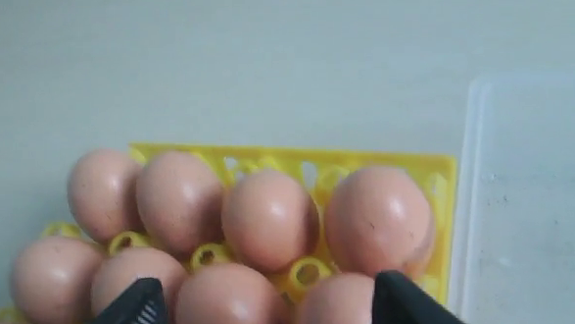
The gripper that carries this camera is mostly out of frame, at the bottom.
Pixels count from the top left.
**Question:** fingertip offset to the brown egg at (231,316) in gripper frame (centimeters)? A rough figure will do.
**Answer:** left 1 cm, down 3 cm, forward 4 cm

